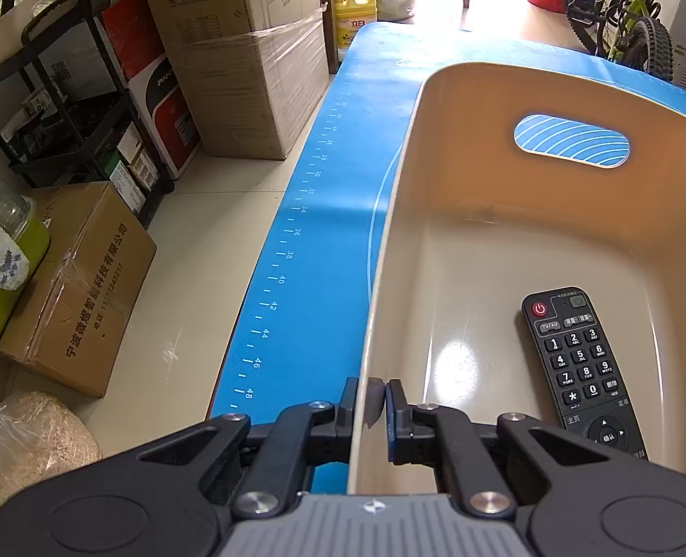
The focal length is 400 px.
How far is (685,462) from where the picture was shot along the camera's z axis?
5.84 inches

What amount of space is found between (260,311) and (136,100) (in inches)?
31.17

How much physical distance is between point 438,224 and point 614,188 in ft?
0.423

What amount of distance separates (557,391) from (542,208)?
0.132 metres

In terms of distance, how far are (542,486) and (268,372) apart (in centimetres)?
18.9

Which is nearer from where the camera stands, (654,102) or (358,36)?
(654,102)

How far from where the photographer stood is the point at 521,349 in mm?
215

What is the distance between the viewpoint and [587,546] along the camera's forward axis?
0.131ft

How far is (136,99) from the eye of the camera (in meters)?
0.753

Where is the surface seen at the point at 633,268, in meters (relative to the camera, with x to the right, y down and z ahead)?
(0.210, -0.009, 0.231)

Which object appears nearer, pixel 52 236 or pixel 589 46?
pixel 52 236

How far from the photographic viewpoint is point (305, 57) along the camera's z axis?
92.2cm

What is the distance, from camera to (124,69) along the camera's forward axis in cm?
68.1

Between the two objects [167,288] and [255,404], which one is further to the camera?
[167,288]

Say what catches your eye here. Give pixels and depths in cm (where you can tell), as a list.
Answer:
- black remote [581, 366]: 18.7 cm
- beige bin [407, 170]

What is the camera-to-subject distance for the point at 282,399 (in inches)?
8.62

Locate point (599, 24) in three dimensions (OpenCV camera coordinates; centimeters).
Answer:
(62.7, -65.9, 68.5)

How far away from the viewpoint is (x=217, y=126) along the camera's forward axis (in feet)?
3.032
